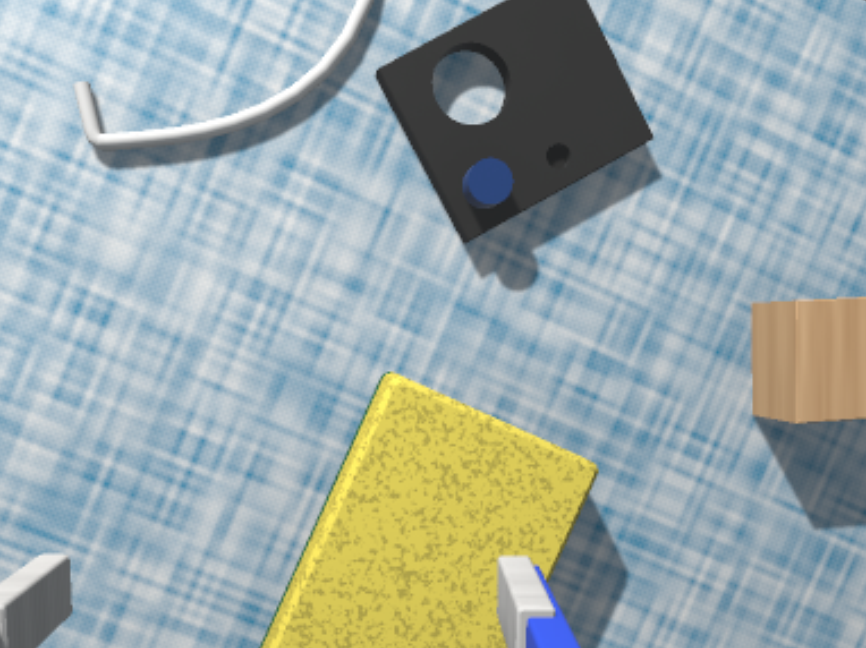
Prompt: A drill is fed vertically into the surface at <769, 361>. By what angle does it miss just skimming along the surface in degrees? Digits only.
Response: 0

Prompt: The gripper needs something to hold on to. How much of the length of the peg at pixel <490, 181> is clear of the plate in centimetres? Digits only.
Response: 0.9

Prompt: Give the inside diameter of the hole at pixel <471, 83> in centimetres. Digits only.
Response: 2.5

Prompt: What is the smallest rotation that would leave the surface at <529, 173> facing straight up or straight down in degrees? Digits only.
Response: 0

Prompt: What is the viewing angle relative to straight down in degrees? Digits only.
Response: 10

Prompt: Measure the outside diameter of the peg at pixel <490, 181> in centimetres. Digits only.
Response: 1.4

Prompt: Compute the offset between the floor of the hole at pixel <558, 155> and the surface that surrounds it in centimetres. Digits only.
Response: 0.3

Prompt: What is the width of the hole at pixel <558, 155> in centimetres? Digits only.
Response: 0.8

